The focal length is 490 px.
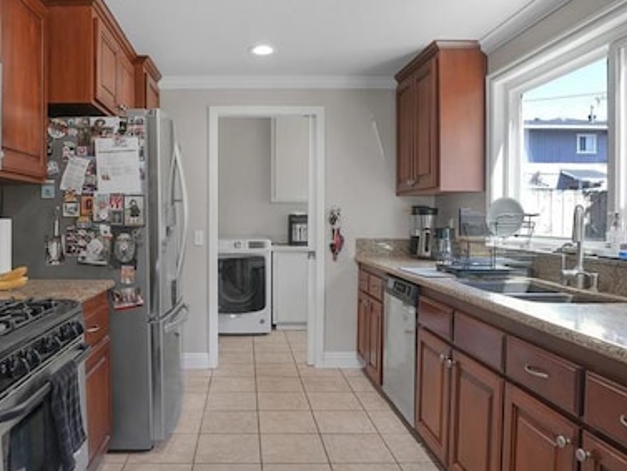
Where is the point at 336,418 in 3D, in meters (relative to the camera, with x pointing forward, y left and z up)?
(3.03, -0.12, -1.12)

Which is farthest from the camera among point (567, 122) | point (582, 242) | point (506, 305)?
point (567, 122)

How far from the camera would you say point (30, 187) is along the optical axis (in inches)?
89.7

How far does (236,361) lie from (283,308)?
4.19ft

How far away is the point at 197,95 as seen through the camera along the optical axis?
3829 millimetres

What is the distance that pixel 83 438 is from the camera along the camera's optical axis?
65.3 inches

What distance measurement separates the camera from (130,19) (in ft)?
8.76

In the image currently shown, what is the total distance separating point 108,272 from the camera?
2323mm

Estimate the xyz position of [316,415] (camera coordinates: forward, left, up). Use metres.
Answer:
(3.07, 0.00, -1.12)

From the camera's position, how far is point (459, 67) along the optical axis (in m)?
3.36

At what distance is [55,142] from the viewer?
7.46ft

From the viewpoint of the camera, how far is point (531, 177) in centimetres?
315

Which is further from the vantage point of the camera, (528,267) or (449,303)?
(528,267)

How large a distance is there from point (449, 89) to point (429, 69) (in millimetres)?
209

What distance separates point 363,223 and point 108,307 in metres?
2.29

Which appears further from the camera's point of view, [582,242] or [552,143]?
[552,143]

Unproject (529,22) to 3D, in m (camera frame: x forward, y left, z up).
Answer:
(2.91, -1.17, 1.18)

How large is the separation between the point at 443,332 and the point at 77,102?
211 centimetres

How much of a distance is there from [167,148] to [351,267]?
2.00m

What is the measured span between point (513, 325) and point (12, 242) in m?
2.24

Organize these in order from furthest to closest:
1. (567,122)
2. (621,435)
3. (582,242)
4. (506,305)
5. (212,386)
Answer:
(212,386), (567,122), (582,242), (506,305), (621,435)

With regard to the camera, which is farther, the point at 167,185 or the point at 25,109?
the point at 167,185

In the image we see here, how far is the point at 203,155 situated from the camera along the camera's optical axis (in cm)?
382
